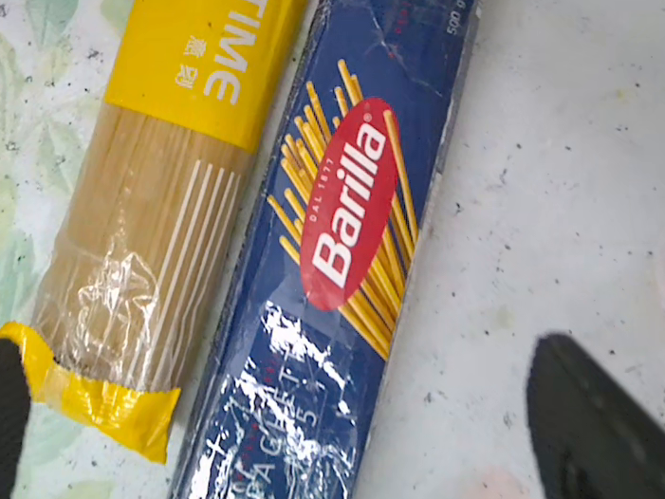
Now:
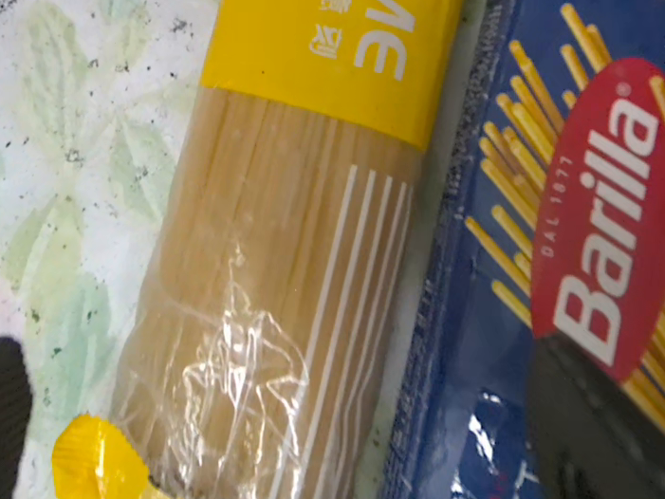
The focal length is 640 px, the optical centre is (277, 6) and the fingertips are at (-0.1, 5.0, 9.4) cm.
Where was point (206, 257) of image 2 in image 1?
[98, 218]
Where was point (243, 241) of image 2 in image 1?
[123, 208]
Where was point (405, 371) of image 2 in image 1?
[227, 294]
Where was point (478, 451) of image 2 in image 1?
[262, 340]
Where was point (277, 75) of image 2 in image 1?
[152, 98]
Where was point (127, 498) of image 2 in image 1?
[39, 371]
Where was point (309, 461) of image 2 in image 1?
[156, 346]
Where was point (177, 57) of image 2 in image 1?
[90, 77]
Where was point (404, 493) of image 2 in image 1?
[215, 367]
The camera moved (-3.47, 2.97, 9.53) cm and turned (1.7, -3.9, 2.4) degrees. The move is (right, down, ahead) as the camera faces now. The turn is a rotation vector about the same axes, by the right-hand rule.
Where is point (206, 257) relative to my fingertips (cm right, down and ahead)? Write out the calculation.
Same point in image 1: (98, 218)
Lens distortion: small
Corrected for the turn = (98, 218) rotated by (-1.7, 3.9, -2.4) degrees = (152, 242)
Shift in x = 152 - 206 = -54 px
Pixels from centre = 152 - 277 = -125 px
Depth = (focal length × move right - pixels from centre × move ahead) / shift = (640 × (-3.47) - (-125) × 9.53) / (-54) = (-2220.8 - (-1191.25)) / (-54) = -1029.55 / (-54) = 19.1 cm
Right of the camera ≈ -2.1 cm
Down from the camera ≈ 7.0 cm
From the fingertips = (right, down, depth) - fingertips = (-2.1, 7.0, 19.1) - (-0.1, 5.0, 9.4) = (-2.0, 2.0, 9.7) cm
Would the fingertips close on that exact spot? no
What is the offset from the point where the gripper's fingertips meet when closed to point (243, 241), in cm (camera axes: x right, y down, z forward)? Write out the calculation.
Same point in image 1: (123, 208)
Lens distortion: small
Corrected for the turn = (123, 208) rotated by (-1.7, 3.9, -2.4) degrees = (176, 232)
Shift in x = 176 - 243 = -67 px
Pixels from centre = 176 - 277 = -101 px
Depth = (focal length × move right - pixels from centre × move ahead) / shift = (640 × (-3.47) - (-101) × 9.53) / (-67) = (-2220.8 - (-962.53)) / (-67) = -1258.27 / (-67) = 18.8 cm
Right of the camera ≈ -1.0 cm
Down from the camera ≈ 6.4 cm
From the fingertips = (right, down, depth) - fingertips = (-1.0, 6.4, 18.8) - (-0.1, 5.0, 9.4) = (-0.9, 1.4, 9.4) cm
Would the fingertips close on that exact spot? no
